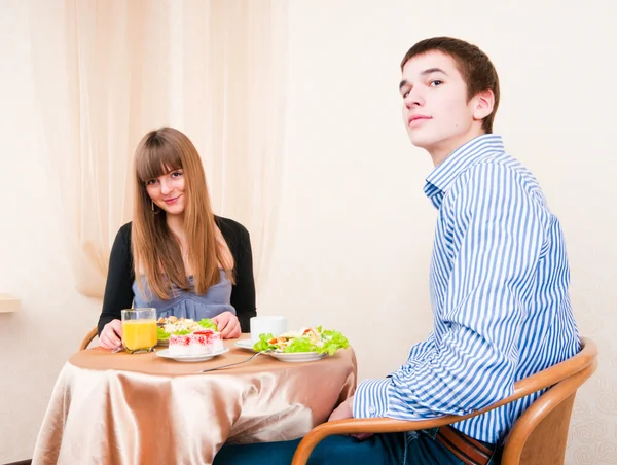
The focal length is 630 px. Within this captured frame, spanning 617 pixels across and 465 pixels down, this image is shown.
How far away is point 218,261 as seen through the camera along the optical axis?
8.09 feet

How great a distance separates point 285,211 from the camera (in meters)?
3.55

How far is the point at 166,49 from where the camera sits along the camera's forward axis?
3504mm

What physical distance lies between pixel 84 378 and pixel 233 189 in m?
2.16

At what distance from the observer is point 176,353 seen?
1.60 meters

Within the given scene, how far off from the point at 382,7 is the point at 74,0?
1556mm

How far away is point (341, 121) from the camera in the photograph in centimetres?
337

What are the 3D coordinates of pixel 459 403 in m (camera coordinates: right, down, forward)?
(0.26, 0.30, 1.08)

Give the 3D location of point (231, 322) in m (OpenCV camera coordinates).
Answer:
(-0.25, 0.30, 2.08)

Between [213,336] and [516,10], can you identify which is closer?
[213,336]

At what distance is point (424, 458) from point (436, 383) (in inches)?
9.8

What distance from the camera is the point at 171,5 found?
11.6 feet

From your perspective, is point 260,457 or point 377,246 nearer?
point 260,457

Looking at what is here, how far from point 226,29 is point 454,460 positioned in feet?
9.61

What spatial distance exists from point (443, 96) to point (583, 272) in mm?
1401

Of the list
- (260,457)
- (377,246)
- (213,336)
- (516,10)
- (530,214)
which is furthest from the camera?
(377,246)

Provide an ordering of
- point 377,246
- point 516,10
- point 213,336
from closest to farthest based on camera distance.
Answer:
point 213,336
point 516,10
point 377,246

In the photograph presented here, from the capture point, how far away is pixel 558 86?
8.25ft

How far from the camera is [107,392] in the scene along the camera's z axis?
144 centimetres

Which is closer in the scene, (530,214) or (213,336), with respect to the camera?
(530,214)

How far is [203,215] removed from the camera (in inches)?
97.3

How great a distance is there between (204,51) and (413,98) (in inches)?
96.8

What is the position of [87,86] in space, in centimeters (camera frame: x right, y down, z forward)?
(-113, -74, 320)
